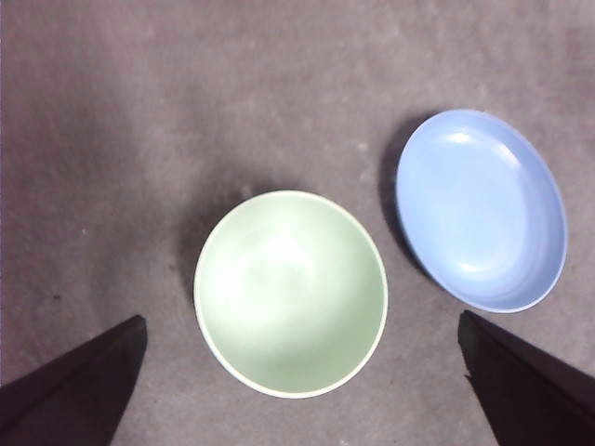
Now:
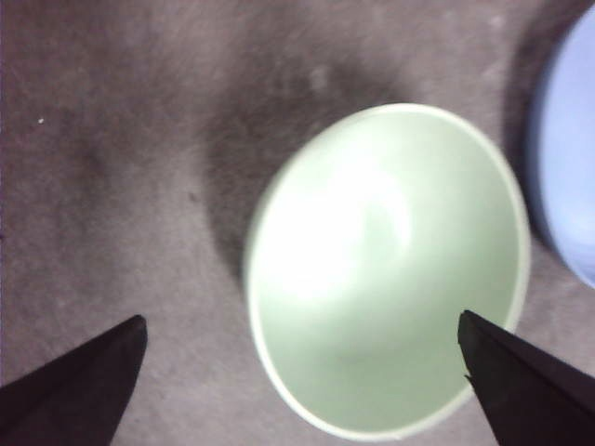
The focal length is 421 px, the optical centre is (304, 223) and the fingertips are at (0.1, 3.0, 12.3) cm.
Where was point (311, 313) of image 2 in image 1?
[251, 330]
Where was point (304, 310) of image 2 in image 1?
[246, 329]
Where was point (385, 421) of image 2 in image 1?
[314, 385]
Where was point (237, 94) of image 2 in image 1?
[196, 205]
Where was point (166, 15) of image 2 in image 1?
[153, 169]
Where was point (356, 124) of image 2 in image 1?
[256, 205]
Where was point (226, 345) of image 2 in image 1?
[198, 364]
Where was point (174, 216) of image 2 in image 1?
[159, 279]
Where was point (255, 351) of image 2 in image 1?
[215, 361]
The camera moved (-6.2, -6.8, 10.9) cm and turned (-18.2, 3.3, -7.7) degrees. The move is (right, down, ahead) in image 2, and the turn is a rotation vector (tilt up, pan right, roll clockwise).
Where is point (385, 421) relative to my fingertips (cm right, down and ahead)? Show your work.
Same point in image 1: (314, 385)
Lens distortion: small
With the camera's turn undone = (314, 385) rotated by (18.2, -3.3, 7.7) degrees = (278, 243)
Disparity in y = 243 - 421 = -178 px
Pixels from centre = 243 - 223 = 20 px
Depth = (focal length * move down - pixels from centre * move ahead) / disparity = (421 * (-6.8) - 20 * 10.9) / (-178) = (-2862.8 - 218) / (-178) = -3080.8 / (-178) = 17.3 cm
Right of the camera = (x - centre x) * depth / focal length = (385 - 304) * 17.3 / 421 = 3.3 cm
Down from the camera = (y - centre y) * depth / focal length = (421 - 223) * 17.3 / 421 = 8.1 cm
Offset = (right, down, depth) - fingertips = (3.3, 8.1, 17.3) - (0.1, 3.0, 12.3) = (3.2, 5.1, 5.0) cm
Between the fingers? no
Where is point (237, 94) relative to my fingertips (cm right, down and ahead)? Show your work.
Same point in image 1: (196, 205)
Lens distortion: small
With the camera's turn undone = (196, 205) rotated by (18.2, -3.3, 7.7) degrees = (174, 45)
Disparity in x = 174 - 237 = -63 px
Pixels from centre = 174 - 304 = -130 px
Depth = (focal length * move right - pixels from centre * move ahead) / disparity = (421 * (-6.2) - (-130) * 10.9) / (-63) = (-2610.2 - (-1417)) / (-63) = -1193.2 / (-63) = 18.9 cm
Right of the camera = (x - centre x) * depth / focal length = (237 - 304) * 18.9 / 421 = -3.0 cm
Down from the camera = (y - centre y) * depth / focal length = (94 - 223) * 18.9 / 421 = -5.8 cm
Offset = (right, down, depth) - fingertips = (-3.0, -5.8, 18.9) - (0.1, 3.0, 12.3) = (-3.1, -8.8, 6.6) cm
Between the fingers? no
